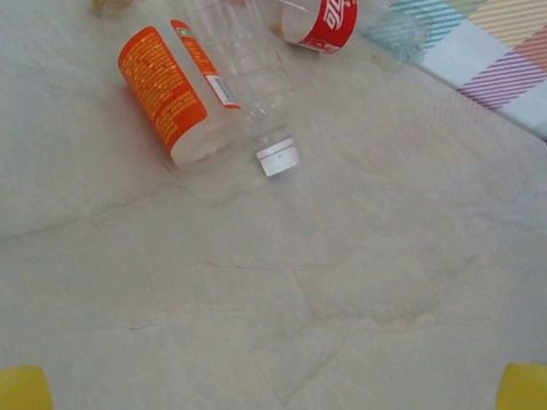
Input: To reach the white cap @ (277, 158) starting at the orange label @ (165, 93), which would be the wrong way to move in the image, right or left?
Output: left
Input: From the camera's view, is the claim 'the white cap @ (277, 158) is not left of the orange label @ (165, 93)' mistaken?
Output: no
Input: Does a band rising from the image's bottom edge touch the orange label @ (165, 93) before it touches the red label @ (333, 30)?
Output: yes
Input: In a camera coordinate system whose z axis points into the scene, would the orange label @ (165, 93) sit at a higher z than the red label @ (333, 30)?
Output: no
